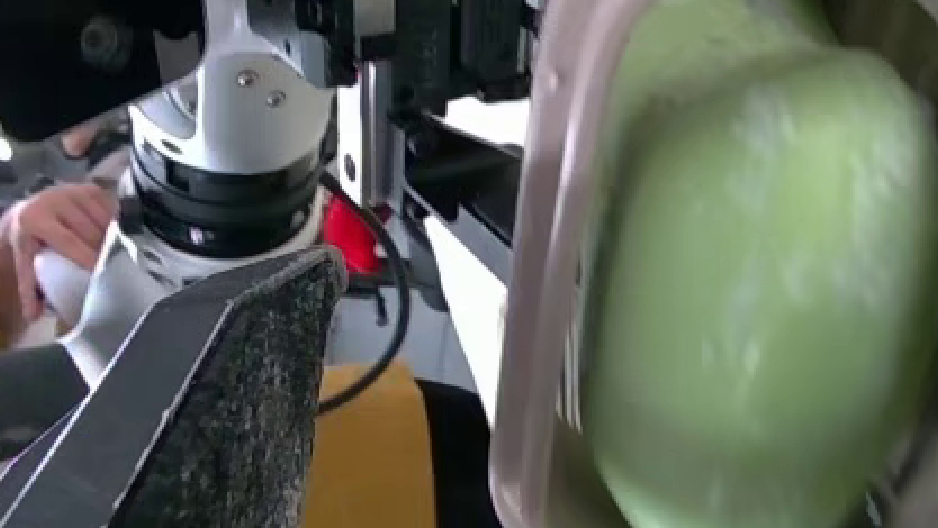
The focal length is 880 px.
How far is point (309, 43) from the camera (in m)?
0.136
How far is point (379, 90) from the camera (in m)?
0.147
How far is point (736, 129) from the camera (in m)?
0.063
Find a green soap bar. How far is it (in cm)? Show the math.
Position in the image: (779, 272)
Edges: (597, 270), (935, 364)
Apparent size = √((935 - 597)² + (364 - 270)²) = 351 px
Actual size ≈ 2.6 cm
Depth = focal length · actual size / apparent size = 880 · 2.6 / 351 = 6.5 cm
